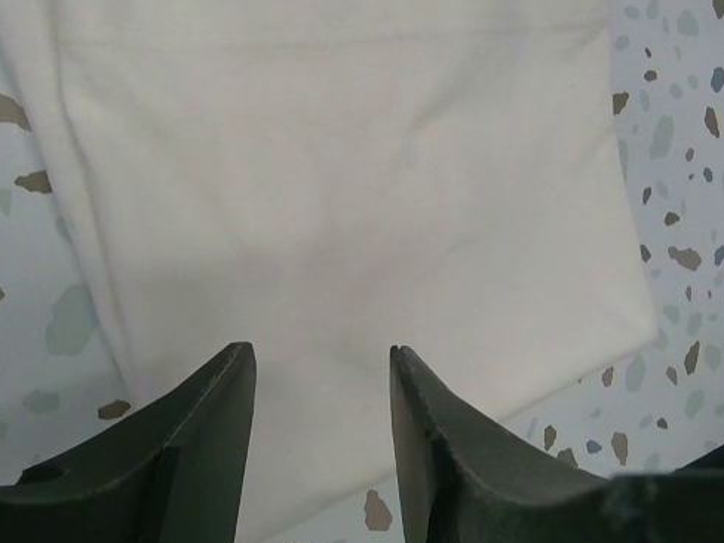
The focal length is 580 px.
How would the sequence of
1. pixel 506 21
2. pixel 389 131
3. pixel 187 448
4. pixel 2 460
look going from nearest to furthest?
pixel 187 448
pixel 2 460
pixel 389 131
pixel 506 21

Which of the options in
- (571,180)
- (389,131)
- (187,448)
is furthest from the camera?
(571,180)

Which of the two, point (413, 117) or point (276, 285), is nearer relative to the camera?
point (276, 285)

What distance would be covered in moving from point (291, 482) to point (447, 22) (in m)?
0.203

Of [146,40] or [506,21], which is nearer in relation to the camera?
[146,40]

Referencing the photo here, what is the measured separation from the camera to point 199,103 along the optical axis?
20.3 cm

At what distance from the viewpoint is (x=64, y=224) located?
186 mm

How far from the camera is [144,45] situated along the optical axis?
0.633ft

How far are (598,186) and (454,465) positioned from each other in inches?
9.99

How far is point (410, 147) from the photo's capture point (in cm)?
24.4

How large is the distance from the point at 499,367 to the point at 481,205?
7.5 cm

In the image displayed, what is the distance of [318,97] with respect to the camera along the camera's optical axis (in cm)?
22.3

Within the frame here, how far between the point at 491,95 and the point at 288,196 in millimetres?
110

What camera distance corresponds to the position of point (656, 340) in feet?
1.072

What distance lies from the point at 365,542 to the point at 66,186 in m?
0.183

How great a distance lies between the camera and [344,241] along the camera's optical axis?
0.232 meters

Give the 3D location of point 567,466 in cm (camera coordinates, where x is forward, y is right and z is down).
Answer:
(7.6, 2.7, 2.5)

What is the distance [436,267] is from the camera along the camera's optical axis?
0.254 meters

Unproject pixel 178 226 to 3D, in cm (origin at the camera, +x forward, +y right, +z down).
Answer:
(20.2, -6.4, -1.6)

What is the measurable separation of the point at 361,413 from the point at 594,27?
222 millimetres

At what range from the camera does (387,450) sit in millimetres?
247

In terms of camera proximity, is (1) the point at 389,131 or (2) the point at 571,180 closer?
(1) the point at 389,131

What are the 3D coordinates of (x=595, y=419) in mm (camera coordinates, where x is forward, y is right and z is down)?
(307, 123, 78)
